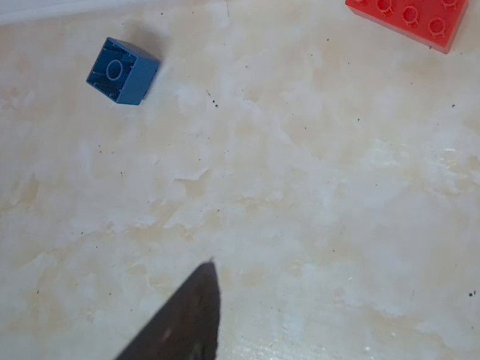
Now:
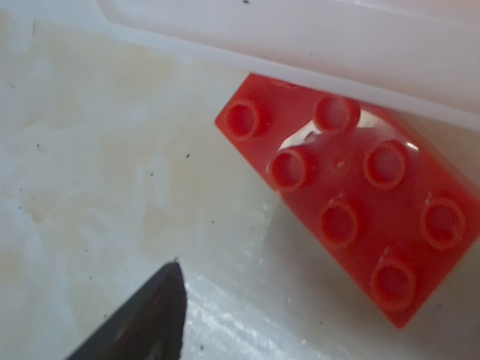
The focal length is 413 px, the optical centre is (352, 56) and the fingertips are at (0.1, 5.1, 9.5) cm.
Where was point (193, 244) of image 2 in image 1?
[342, 77]
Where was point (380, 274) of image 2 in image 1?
[431, 24]
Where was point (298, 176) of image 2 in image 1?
[388, 4]
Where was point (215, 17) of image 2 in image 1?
out of view
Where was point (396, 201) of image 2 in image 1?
out of view
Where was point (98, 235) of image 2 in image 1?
[290, 93]
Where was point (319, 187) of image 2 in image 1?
[398, 5]
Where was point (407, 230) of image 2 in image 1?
[436, 7]
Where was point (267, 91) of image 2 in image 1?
out of view
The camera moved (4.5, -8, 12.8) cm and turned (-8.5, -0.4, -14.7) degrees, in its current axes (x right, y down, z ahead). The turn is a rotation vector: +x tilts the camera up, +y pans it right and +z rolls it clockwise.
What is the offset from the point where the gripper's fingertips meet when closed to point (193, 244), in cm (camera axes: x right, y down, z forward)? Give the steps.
Match in image 1: (342, 77)
Lens distortion: small
Corrected for the turn = (342, 77) rotated by (8.5, 0.4, 14.7) degrees = (348, 13)
Shift in y = 13 - 244 = -231 px
Pixels from centre = 13 - 56 = -43 px
Depth = (focal length * move down - pixels from centre * move ahead) / shift = (413 * (-8) - (-43) * 12.8) / (-231) = (-3304 - (-550.4)) / (-231) = -2753.6 / (-231) = 11.9 cm
Right of the camera ~ -4.6 cm
Down from the camera ~ 5.1 cm
From the fingertips = (right, down, depth) - fingertips = (-4.6, 5.1, 11.9) - (0.1, 5.1, 9.5) = (-4.7, 0.0, 2.4) cm
Is that point where the fingertips would close? no
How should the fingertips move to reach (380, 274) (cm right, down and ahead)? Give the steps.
Match in image 1: (431, 24)
Lens distortion: small
Corrected for the turn = (431, 24) rotated by (8.5, 0.4, 14.7) degrees = (449, -16)
Shift in y = -16 - 274 = -290 px
Pixels from centre = -16 - 56 = -72 px
Depth = (focal length * move down - pixels from centre * move ahead) / shift = (413 * (-8) - (-72) * 12.8) / (-290) = (-3304 - (-921.6)) / (-290) = -2382.4 / (-290) = 8.2 cm
Right of the camera ~ 0.6 cm
Down from the camera ~ 4.1 cm
From the fingertips = (right, down, depth) - fingertips = (0.6, 4.1, 8.2) - (0.1, 5.1, 9.5) = (0.5, -1.0, -1.3) cm
Is that point where the fingertips would close? maybe
